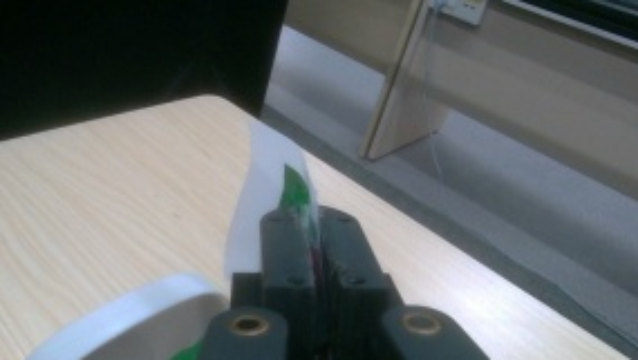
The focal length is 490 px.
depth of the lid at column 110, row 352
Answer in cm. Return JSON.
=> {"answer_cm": 12.0}
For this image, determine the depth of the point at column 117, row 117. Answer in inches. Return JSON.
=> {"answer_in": 21.1}
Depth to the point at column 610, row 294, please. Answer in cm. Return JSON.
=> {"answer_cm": 165.2}
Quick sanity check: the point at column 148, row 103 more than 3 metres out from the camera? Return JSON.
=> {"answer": false}
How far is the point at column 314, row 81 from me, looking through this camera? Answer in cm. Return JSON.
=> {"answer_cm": 246.5}
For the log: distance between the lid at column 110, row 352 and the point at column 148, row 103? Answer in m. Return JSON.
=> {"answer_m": 1.184}
